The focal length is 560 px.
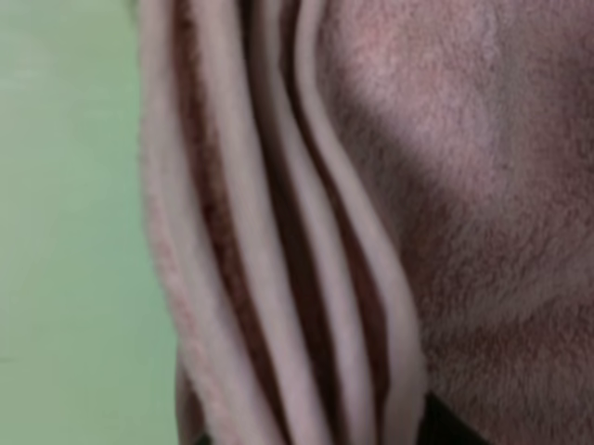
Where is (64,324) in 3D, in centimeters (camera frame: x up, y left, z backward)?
(-3.4, 7.5, -18.5)

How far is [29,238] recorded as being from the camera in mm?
176

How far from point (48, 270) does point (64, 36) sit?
0.234 feet

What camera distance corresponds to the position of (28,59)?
0.16 meters

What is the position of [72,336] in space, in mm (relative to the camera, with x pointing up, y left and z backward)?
(-38, 73, -186)

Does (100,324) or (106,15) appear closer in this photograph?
(106,15)

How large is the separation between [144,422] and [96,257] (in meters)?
0.06

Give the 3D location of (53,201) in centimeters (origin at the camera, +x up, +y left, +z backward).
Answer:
(0.5, 7.3, -17.2)

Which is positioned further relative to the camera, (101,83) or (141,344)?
(141,344)

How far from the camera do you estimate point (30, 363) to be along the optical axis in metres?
0.19

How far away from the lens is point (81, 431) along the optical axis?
7.74 inches

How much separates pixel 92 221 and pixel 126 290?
0.082 feet

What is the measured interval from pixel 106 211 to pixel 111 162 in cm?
1.6

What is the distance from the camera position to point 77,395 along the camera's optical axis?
193mm

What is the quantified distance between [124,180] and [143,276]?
0.03 meters

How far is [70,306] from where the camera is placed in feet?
0.60

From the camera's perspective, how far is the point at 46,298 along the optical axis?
182 mm

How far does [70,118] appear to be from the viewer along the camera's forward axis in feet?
0.54

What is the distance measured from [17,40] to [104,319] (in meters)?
0.09

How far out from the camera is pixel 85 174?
169 millimetres

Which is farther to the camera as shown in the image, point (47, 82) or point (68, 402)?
point (68, 402)
